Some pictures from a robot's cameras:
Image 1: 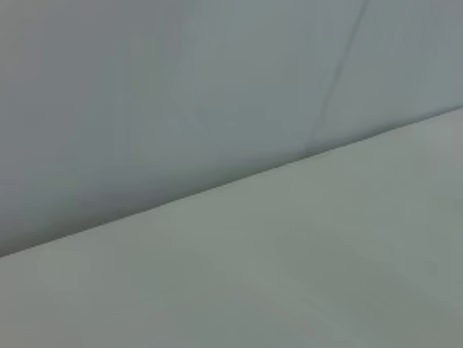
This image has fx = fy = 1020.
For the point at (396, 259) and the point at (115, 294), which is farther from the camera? the point at (396, 259)
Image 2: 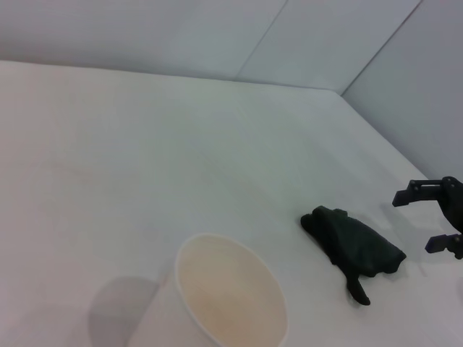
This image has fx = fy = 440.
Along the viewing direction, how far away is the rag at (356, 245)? 0.482 m
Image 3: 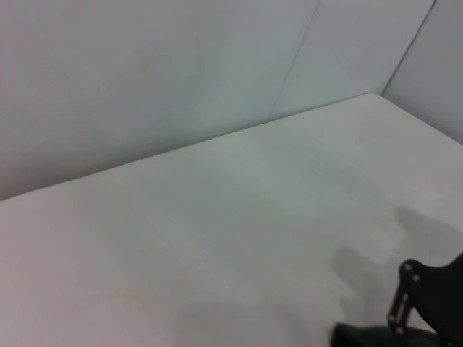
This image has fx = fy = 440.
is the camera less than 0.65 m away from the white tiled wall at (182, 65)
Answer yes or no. yes
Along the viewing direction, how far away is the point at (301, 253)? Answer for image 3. 0.440 m
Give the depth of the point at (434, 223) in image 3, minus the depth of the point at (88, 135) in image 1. 0.078 m
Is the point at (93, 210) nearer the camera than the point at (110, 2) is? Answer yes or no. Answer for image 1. no
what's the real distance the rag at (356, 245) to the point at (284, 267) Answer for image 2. 0.110 m
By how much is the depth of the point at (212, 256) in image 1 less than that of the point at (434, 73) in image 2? 0.332 m
